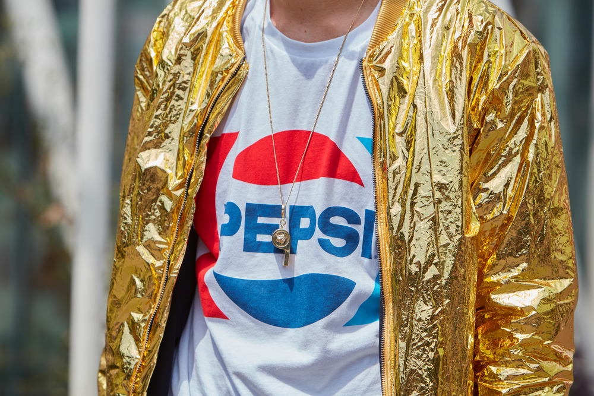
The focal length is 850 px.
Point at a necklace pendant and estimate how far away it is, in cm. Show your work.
Location: (282, 243)
Endpoints: (278, 228), (287, 266)
Size in pixels = √((287 − 278)² + (266 − 228)²) = 39 px
Physical size ≈ 4.7 cm
Distance = focal length × physical size ÷ size in pixels = 850 × 4.7 ÷ 39 = 102.4 cm
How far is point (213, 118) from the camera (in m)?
1.099
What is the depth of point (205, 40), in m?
1.145
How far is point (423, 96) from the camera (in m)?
1.008
